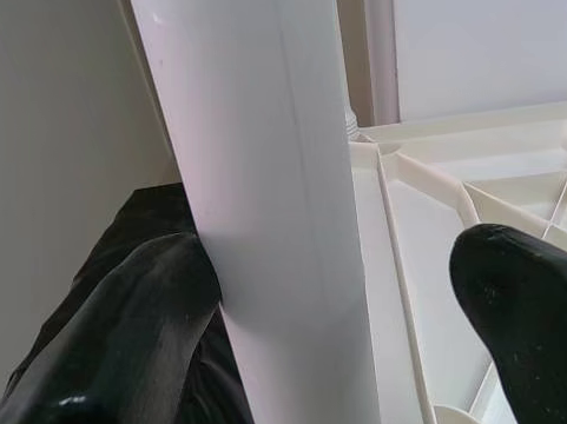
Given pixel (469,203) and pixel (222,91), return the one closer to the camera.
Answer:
pixel (222,91)
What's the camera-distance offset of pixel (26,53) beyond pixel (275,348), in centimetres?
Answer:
about 75.0 centimeters
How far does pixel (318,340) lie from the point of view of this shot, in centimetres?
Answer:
about 9.5 centimeters
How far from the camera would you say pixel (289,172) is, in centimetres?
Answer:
about 8.1 centimeters
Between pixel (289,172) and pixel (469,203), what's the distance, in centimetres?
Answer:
about 33.7 centimeters
